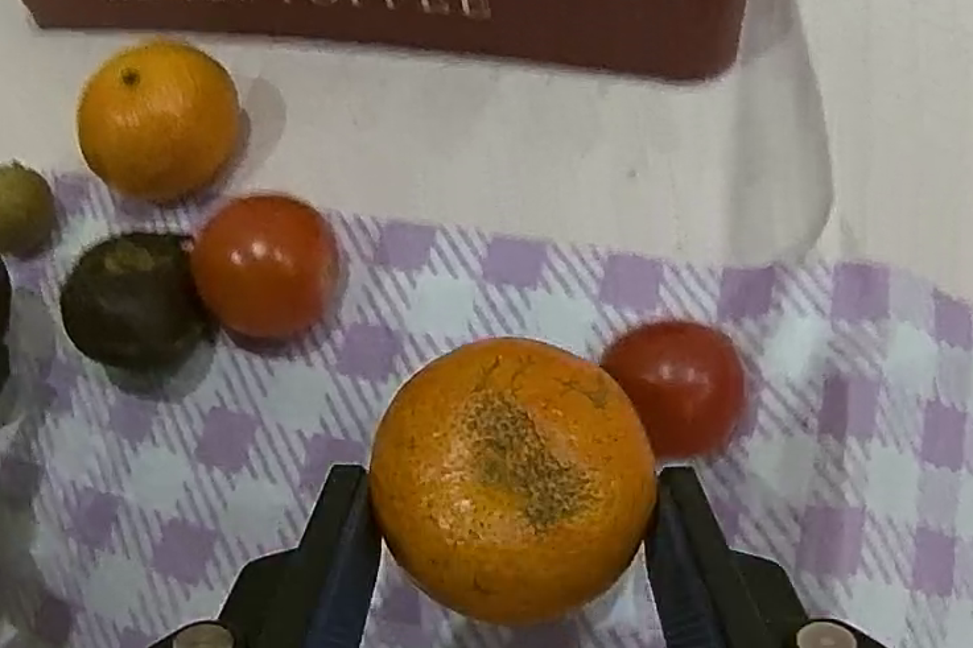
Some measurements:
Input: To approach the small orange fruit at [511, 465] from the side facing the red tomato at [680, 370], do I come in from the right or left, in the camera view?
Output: Right.
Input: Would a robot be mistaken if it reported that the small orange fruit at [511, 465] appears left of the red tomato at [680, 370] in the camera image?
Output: No.
